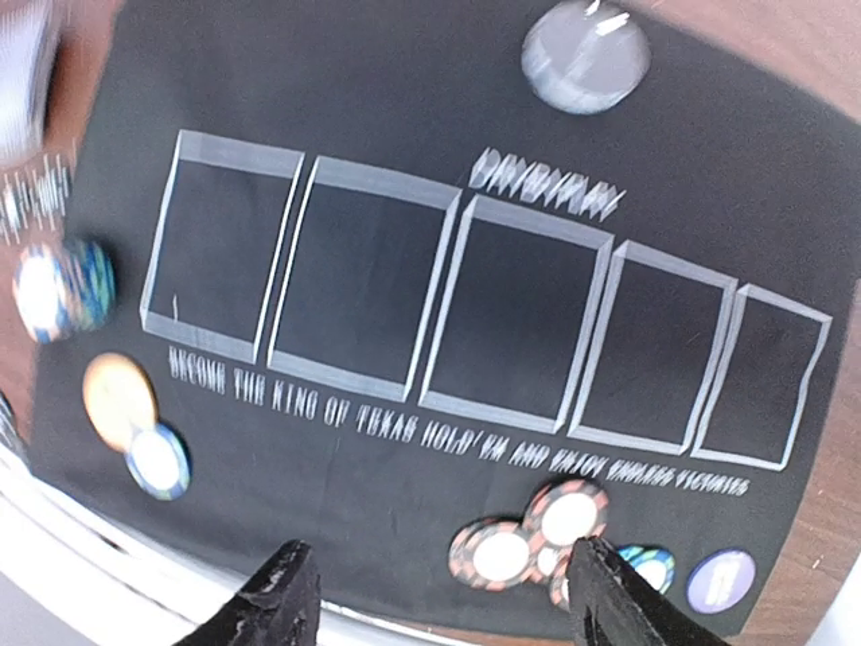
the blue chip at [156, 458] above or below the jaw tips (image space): Above
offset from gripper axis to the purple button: Right: 17.8 centimetres; down: 14.9 centimetres
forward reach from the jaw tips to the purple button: 7.1 centimetres
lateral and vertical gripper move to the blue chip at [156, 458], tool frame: Left: 15.3 centimetres; down: 6.4 centimetres
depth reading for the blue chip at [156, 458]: 20.7 centimetres
